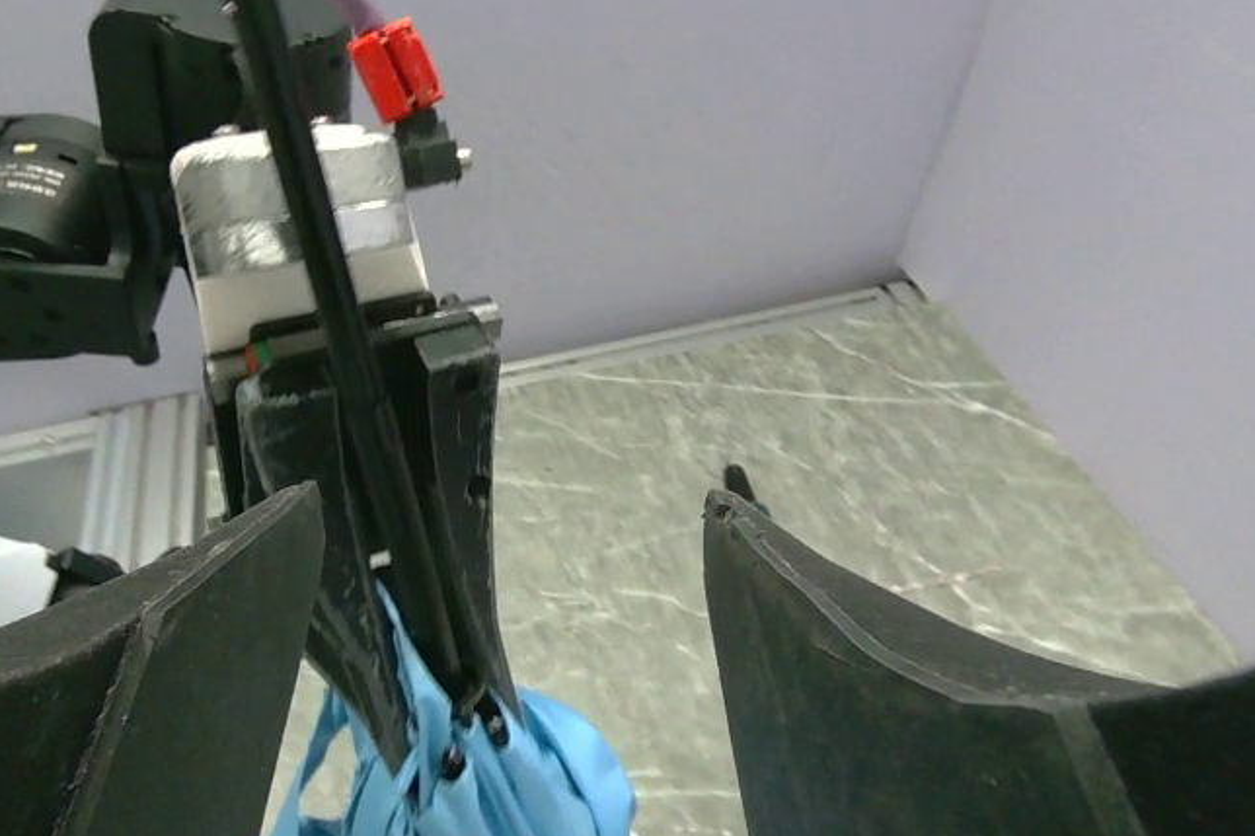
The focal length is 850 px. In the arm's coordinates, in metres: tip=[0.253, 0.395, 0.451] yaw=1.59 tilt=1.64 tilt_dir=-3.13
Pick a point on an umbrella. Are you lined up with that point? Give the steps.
Umbrella: at (505, 798)
Going straight down, the gripper lands at: (539, 762)
Gap right in the picture ~ -0.009 m
Gap up in the picture ~ -0.012 m
Picture right, in the arm's axes = (cos(yaw), sin(yaw)) = (cos(1.59), sin(1.59)) = (-0.019, 1.000)
Picture up, in the arm's axes = (-sin(yaw), cos(yaw)) = (-1.000, -0.019)
Move = gap right * picture right + gap up * picture up = -0.009 * (-0.019, 1.000) + (-0.012) * (-1.000, -0.019) = (0.012, -0.009) m
New position = tip + move = (0.253, 0.395) + (0.012, -0.009) = (0.265, 0.386) m
Distance to move = sqrt(0.012**2 + (-0.009)**2) = 0.015 m
Lined up (within 0.02 m)? 0.015 < 0.02, so yes
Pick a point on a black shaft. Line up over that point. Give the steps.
Black shaft: at (299, 170)
Going straight down, the gripper lands at: (539, 762)
Gap right in the picture ~ -0.038 m
Gap up in the picture ~ 0.049 m
Picture right, in the arm's axes = (cos(yaw), sin(yaw)) = (cos(1.59), sin(1.59)) = (-0.019, 1.000)
Picture up, in the arm's axes = (-sin(yaw), cos(yaw)) = (-1.000, -0.019)
Move = gap right * picture right + gap up * picture up = -0.038 * (-0.019, 1.000) + 0.049 * (-1.000, -0.019) = (-0.048, -0.039) m
New position = tip + move = (0.253, 0.395) + (-0.048, -0.039) = (0.205, 0.356) m
Distance to move = sqrt((-0.048)**2 + (-0.039)**2) = 0.062 m
Lined up already (within 0.02 m)? 0.062 >= 0.02, so no
